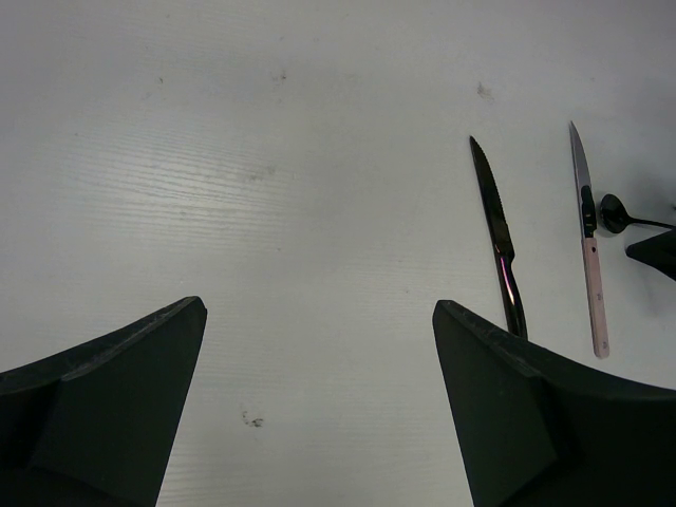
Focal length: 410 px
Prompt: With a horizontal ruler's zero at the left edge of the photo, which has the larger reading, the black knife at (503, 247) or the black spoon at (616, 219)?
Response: The black spoon

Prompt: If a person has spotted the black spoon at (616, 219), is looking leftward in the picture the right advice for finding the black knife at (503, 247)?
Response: Yes

